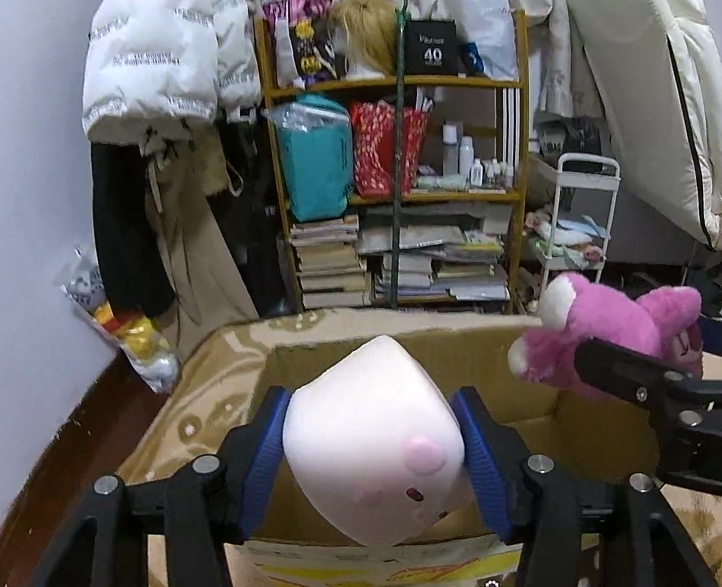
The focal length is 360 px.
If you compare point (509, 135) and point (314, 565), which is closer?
point (314, 565)

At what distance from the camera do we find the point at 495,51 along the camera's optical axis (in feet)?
2.43

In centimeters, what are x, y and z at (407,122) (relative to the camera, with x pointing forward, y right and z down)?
(83.9, 11.6, -43.7)

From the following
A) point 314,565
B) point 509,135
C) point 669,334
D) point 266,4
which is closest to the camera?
point 669,334

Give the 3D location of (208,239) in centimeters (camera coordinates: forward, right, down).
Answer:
(90.5, -41.2, -14.7)

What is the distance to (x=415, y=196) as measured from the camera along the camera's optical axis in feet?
3.09

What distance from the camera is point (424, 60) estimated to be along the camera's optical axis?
0.77 metres

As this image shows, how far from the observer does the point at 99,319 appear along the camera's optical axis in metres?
0.78

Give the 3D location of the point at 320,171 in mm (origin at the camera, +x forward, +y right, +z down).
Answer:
(870, -102, -308)

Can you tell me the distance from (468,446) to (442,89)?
121.0 centimetres

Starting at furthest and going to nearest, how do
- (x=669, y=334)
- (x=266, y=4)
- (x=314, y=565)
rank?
1. (x=266, y=4)
2. (x=314, y=565)
3. (x=669, y=334)

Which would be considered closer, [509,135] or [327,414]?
[327,414]

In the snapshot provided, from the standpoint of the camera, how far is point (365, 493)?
0.09 m

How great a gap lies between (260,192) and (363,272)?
398 mm

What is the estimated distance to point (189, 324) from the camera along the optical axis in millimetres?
972

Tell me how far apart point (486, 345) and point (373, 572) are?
0.17 m

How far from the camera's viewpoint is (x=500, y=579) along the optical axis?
175 mm

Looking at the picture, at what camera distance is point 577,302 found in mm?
117

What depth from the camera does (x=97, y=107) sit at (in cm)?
42.8

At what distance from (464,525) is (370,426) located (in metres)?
0.20

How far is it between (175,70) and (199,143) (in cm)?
34.6

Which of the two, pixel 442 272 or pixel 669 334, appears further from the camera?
pixel 442 272

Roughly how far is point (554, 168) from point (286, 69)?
723 millimetres
